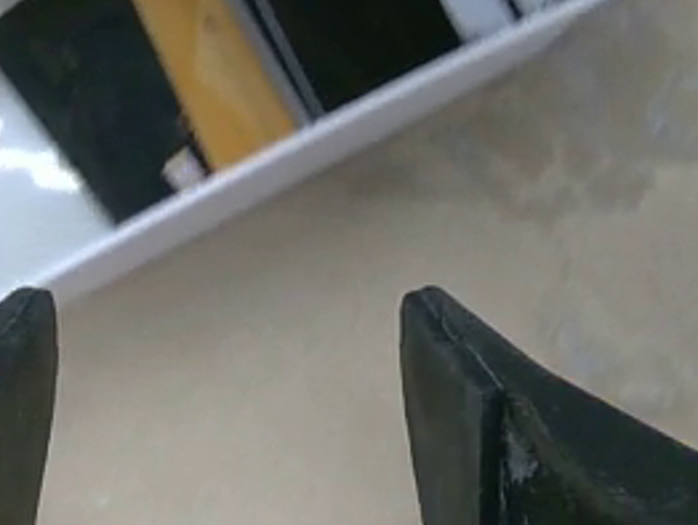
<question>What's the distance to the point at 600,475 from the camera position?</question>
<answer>8.5 cm from the camera.</answer>
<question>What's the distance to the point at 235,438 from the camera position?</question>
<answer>32.7 cm from the camera.</answer>
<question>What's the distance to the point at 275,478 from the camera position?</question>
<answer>32.8 cm from the camera.</answer>
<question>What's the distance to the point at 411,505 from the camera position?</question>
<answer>33.0 cm from the camera.</answer>
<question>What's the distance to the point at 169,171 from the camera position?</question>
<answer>31.7 cm from the camera.</answer>
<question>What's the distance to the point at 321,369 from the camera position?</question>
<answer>32.9 cm from the camera.</answer>
